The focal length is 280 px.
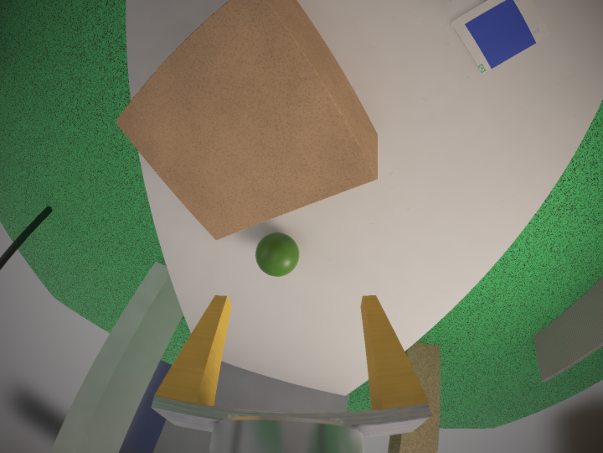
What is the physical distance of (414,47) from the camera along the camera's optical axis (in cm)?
19.4

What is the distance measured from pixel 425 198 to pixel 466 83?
0.13 m

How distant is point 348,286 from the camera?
420 mm

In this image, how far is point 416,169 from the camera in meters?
0.27

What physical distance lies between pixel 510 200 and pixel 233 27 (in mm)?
317

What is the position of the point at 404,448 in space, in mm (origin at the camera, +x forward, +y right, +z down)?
(1163, 567, 1225)

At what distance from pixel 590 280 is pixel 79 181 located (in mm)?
3153

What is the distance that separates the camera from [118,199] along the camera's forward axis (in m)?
1.41

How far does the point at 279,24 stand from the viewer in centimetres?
13.8

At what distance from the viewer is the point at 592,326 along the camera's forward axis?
92.4 centimetres

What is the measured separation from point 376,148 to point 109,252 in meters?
2.29

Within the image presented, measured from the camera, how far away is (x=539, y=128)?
7.86 inches

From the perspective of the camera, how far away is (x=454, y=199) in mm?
281

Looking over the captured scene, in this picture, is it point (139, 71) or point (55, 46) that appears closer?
point (139, 71)

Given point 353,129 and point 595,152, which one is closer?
point 353,129

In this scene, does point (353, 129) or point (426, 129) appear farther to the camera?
point (426, 129)

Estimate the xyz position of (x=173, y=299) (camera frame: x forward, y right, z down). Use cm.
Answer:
(183.6, -90.8, 51.5)
